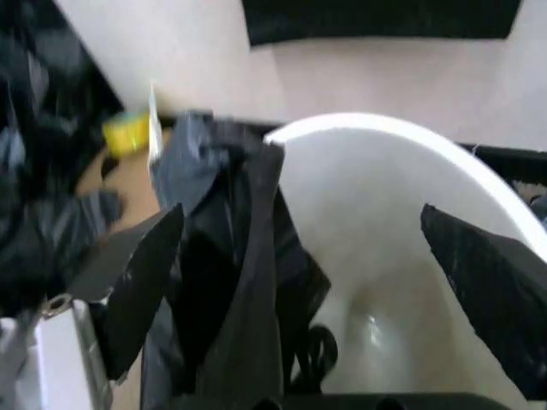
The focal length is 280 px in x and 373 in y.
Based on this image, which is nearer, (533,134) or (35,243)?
(533,134)

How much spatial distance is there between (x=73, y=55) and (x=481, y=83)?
772 mm

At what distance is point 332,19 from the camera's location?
34.9 cm

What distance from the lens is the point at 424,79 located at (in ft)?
1.287

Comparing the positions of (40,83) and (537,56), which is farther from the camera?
(40,83)

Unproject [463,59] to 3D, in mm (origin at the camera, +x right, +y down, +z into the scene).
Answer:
(243, -140, 357)

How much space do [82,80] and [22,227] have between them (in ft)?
0.883

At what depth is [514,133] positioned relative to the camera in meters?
0.392

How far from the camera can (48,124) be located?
573 millimetres

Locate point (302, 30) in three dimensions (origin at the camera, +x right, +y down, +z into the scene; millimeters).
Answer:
(39, -174, 371)

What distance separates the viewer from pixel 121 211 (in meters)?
0.564

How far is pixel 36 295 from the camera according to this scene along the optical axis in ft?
1.821

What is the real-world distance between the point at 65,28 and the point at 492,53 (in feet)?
2.570

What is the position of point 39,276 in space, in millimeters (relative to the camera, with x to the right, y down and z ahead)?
(-463, 107, 540)

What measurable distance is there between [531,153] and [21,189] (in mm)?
893

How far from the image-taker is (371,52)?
0.398 m

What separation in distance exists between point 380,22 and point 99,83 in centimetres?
64.3

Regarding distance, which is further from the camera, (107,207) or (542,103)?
(107,207)

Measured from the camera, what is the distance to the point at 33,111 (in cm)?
55.5

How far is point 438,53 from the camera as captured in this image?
0.366 metres

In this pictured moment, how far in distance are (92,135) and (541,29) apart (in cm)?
80.1
